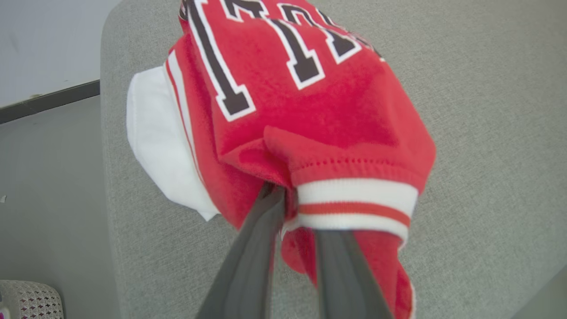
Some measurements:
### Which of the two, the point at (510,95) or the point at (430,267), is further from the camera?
the point at (510,95)

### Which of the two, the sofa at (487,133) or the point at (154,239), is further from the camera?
the sofa at (487,133)

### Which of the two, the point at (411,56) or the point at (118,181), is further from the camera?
the point at (411,56)

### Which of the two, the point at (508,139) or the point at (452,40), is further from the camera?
the point at (452,40)

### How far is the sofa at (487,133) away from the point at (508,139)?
2.2 centimeters

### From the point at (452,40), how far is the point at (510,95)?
8.4 centimeters

